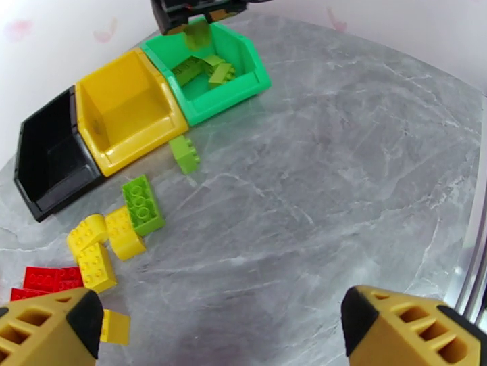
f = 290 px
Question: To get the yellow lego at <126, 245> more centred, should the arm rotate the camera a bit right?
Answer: No

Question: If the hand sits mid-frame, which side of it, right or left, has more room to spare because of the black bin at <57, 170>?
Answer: Right

